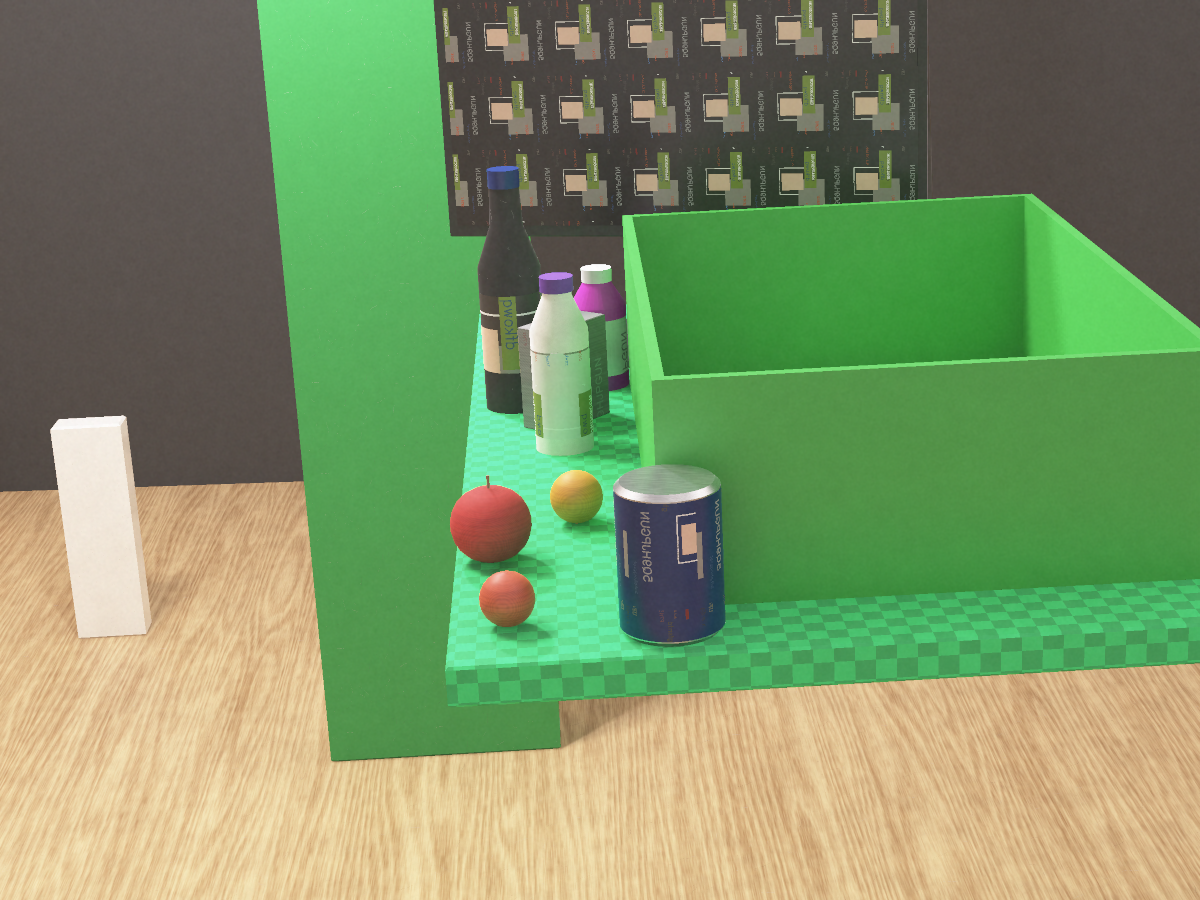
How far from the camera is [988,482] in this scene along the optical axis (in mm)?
1445

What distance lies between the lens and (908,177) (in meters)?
2.05

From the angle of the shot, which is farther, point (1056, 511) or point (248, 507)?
point (248, 507)

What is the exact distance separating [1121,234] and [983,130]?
375 millimetres

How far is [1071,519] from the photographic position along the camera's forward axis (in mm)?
1455

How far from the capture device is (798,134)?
206.0cm

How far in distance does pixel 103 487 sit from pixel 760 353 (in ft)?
6.41

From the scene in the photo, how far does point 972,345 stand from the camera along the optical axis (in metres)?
2.03

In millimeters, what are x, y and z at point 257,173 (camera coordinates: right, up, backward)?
(-733, 592, -4376)

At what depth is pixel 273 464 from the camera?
4.57 metres

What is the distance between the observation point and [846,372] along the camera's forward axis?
55.85 inches

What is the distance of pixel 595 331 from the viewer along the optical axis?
190.8 cm

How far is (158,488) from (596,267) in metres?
2.77

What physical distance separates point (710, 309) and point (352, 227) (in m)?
1.07

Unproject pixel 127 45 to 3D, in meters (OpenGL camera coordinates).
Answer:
(-0.995, 0.852, -4.304)

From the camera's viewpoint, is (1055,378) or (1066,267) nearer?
(1055,378)

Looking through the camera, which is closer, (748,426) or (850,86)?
(748,426)
